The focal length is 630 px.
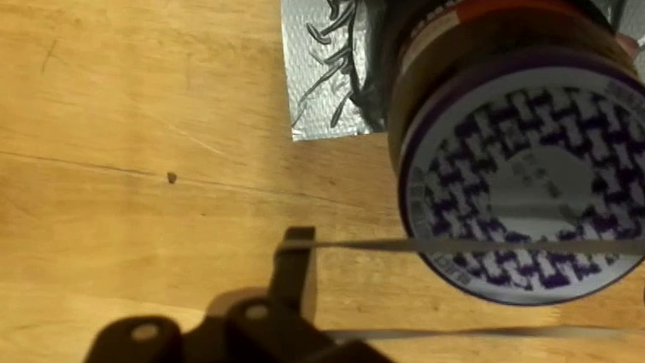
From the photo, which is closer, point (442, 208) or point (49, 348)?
point (442, 208)

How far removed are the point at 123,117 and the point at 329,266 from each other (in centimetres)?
12.6

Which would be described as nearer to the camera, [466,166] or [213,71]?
[466,166]

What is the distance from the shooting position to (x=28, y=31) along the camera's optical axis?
0.287 m

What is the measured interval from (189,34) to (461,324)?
205 mm

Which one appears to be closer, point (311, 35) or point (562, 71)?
point (562, 71)

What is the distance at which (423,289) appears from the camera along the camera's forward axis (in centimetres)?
33.1

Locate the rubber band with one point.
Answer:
(364, 245)

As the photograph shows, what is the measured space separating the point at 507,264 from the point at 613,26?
0.154 meters

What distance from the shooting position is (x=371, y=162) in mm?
299

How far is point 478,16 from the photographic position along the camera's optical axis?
0.538ft

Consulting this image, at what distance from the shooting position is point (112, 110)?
0.301m

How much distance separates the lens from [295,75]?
0.929 ft

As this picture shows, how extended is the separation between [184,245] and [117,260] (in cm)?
3.8

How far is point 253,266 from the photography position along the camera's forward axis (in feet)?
1.092

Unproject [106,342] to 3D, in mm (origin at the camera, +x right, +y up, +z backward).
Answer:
(-36, -27, -108)

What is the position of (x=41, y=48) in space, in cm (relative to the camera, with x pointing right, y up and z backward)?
(-12.6, 6.0, -29.1)

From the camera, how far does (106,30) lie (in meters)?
0.283
